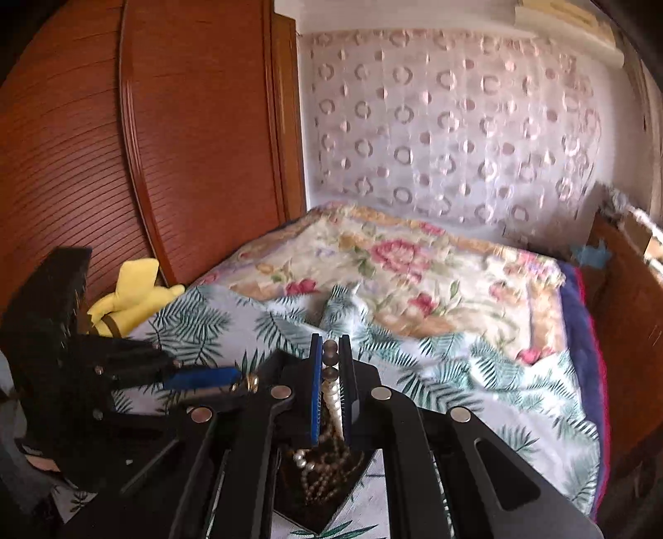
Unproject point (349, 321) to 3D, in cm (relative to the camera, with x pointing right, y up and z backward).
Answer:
(4.8, -10.4, -63.6)

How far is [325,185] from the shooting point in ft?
7.10

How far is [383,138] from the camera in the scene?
1.69 m

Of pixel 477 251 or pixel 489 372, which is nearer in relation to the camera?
pixel 489 372

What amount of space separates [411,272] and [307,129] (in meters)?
1.71

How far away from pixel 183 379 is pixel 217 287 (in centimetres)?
29.9

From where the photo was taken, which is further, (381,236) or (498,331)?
(381,236)

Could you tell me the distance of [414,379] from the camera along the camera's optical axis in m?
0.26

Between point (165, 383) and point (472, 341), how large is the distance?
2.206ft

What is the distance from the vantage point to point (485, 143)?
4.339ft

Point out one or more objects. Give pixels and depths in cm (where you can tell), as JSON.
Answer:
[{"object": "wooden wardrobe", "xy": [166, 145], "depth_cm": 65.8}, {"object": "cream bead necklace", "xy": [332, 398]}, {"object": "yellow plush toy", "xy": [133, 290], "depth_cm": 50.1}]

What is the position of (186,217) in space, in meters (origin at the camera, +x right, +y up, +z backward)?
(-0.546, 0.234, -0.837)

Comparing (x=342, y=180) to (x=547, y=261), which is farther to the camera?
(x=342, y=180)

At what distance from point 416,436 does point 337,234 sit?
1.12 m

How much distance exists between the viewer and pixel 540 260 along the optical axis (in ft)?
3.04

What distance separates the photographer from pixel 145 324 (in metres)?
0.34

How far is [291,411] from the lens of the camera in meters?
0.08

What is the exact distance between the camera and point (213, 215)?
954mm
